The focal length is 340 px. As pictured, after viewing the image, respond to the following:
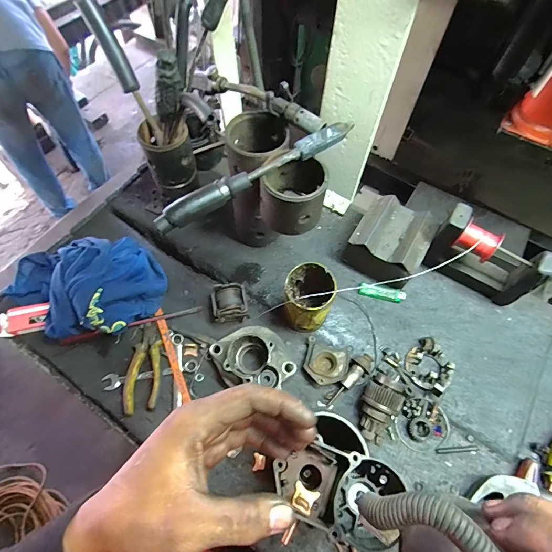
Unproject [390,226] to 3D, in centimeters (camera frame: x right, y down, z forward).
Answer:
(19.8, -8.6, 59.4)

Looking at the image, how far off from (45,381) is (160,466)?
146.7 centimetres

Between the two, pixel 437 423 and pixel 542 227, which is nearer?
pixel 437 423

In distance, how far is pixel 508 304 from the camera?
596mm

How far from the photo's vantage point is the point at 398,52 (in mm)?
564

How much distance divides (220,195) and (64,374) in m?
0.407

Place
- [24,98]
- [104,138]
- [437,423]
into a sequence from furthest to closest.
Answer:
[104,138]
[24,98]
[437,423]

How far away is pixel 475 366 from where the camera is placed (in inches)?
22.15

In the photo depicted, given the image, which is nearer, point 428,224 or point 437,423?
point 437,423

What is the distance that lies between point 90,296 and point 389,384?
467 mm

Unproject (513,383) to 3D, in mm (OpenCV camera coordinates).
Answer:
(385, 174, 554)

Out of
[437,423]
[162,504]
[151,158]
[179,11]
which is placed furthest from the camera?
[151,158]

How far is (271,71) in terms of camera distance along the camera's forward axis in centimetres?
215.4

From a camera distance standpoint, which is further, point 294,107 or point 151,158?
point 151,158

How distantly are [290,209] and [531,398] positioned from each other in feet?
1.605

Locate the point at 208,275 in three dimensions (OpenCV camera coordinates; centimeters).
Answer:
(-13.1, -0.2, 66.4)

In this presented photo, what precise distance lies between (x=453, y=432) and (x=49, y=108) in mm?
1741

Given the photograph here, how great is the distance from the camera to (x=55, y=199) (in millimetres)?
1879

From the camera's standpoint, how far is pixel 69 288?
515mm

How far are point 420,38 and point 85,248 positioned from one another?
0.840m

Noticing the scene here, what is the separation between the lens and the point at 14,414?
1.329 m

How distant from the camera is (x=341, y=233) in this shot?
26.62 inches

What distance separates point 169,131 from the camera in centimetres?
50.8
